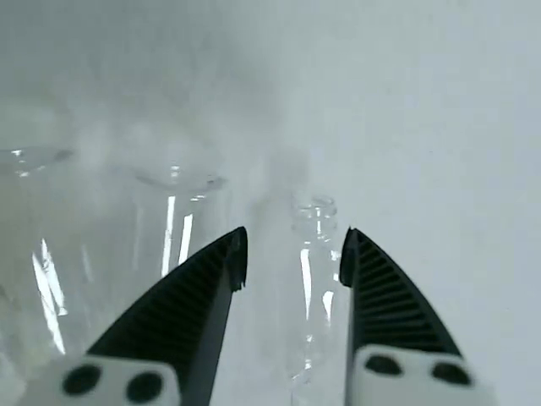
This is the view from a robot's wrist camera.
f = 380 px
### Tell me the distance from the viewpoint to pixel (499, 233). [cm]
20.4cm.

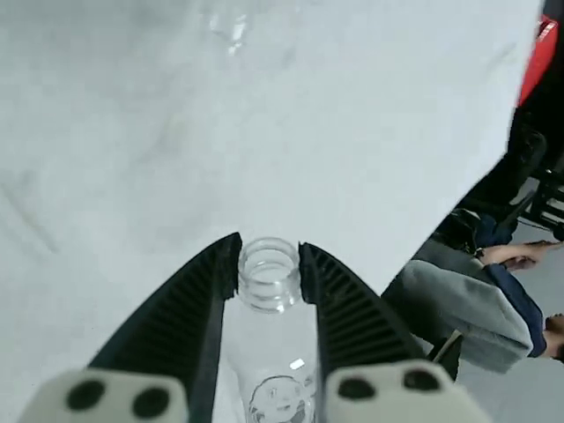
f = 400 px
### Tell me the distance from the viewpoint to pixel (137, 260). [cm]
19.8cm.

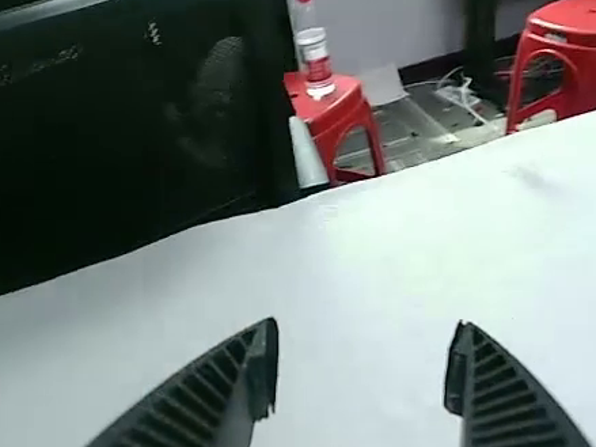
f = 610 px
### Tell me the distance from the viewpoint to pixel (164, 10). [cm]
41.4cm.

